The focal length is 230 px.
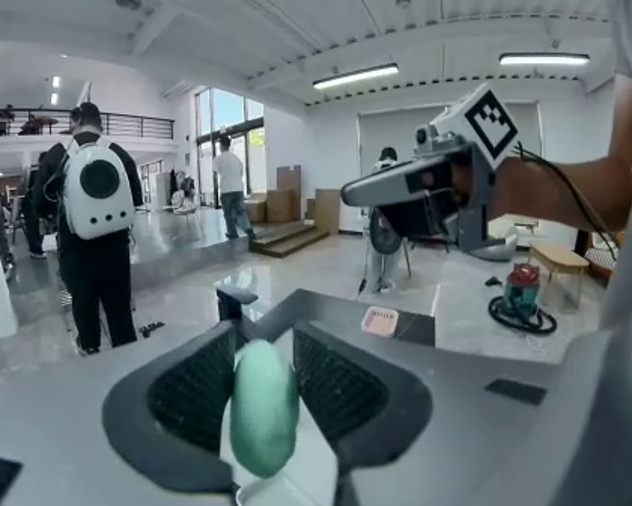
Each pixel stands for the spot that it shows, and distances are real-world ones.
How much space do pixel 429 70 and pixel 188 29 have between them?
351.7 cm

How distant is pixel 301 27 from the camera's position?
1.754m

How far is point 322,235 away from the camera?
15.625 ft

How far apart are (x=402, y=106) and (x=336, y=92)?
50.61 inches

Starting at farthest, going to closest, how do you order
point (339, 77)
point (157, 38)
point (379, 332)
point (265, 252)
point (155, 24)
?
point (265, 252) > point (339, 77) > point (157, 38) > point (155, 24) > point (379, 332)

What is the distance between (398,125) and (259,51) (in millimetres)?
3040

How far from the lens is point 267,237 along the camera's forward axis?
12.884 ft

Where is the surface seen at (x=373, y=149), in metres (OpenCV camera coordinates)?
(1.249, -2.040, 4.405)

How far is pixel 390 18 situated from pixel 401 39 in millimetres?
303

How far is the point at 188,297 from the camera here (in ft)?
7.204

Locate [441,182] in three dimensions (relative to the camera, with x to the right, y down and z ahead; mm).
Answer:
(122, -62, 207)

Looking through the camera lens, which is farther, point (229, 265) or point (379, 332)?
point (229, 265)

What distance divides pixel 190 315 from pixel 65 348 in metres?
1.118

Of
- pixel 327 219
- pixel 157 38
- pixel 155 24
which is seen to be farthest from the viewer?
pixel 327 219

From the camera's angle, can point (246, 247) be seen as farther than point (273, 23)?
Yes

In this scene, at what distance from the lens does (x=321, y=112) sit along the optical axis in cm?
439.5

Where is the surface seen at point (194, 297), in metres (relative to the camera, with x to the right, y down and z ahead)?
(-1.263, 0.517, 2.210)

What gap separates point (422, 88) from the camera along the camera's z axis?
11.477ft

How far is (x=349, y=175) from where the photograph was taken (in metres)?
4.694

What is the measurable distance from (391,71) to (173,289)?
12.299ft

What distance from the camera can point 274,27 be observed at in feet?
5.462

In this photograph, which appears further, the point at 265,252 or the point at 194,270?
the point at 265,252

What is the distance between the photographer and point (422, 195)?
213 millimetres
